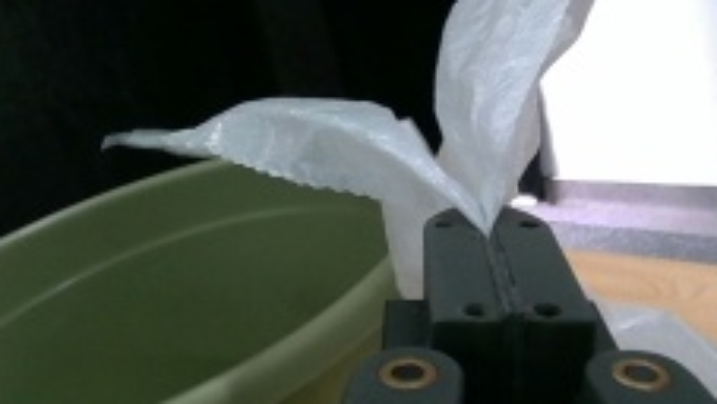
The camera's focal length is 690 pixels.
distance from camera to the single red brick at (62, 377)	not in the image
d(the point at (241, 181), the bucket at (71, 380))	4.7 inches
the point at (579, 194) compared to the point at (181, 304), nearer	the point at (181, 304)
